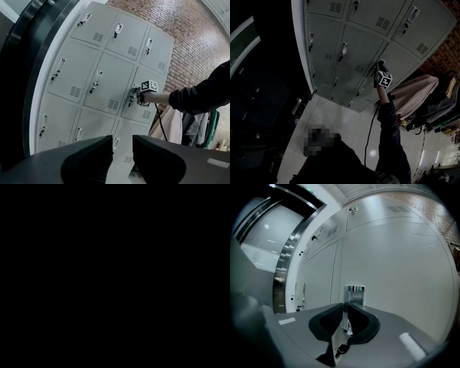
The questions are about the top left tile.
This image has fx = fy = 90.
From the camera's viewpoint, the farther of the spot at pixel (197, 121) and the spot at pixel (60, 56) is the spot at pixel (197, 121).
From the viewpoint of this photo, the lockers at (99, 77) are 62.6 centimeters away.
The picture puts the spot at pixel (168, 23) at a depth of 117.7 centimeters.
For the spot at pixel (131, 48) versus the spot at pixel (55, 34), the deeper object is the spot at pixel (131, 48).
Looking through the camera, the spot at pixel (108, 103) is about 63.7 centimeters away.
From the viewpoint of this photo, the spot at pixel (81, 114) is 61.3 centimeters away.
